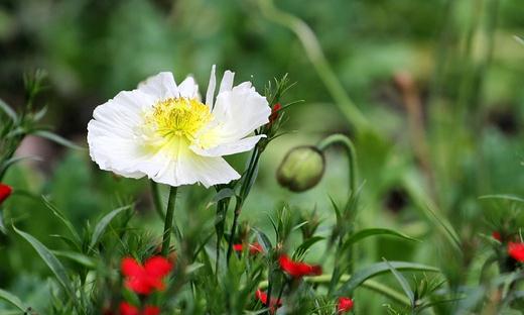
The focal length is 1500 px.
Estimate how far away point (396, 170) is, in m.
0.909
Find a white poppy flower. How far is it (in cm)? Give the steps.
Position in the image: (176, 130)
Opposite edges: (88, 140), (267, 118)
Apparent size = sqrt((267 - 88)**2 + (140 - 118)**2) = 180 px
Real size ~ 7.0 cm
Distance = focal length * real size / apparent size = 1500 * 7.0 / 180 = 58.3 cm
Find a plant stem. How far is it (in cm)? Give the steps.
Position in the image: (243, 197)
Opposite edges: (228, 263), (257, 145)
Apparent size = sqrt((257 - 228)**2 + (263 - 145)**2) = 122 px
Real size ~ 4.5 cm
Distance = focal length * real size / apparent size = 1500 * 4.5 / 122 = 55.3 cm
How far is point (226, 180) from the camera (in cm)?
54.8
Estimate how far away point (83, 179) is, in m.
0.879
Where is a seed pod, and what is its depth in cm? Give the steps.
Position in the image: (301, 169)
Opposite edges: (281, 185), (320, 151)
Apparent size = sqrt((320 - 281)**2 + (185 - 151)**2) = 52 px
Real size ~ 2.3 cm
Distance = focal length * real size / apparent size = 1500 * 2.3 / 52 = 66.3 cm
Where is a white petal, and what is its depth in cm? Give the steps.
Position in the image: (119, 133)
Opposite edges: (113, 171), (126, 91)
Apparent size = sqrt((126 - 113)**2 + (171 - 91)**2) = 81 px
Real size ~ 3.1 cm
Distance = focal length * real size / apparent size = 1500 * 3.1 / 81 = 57.4 cm
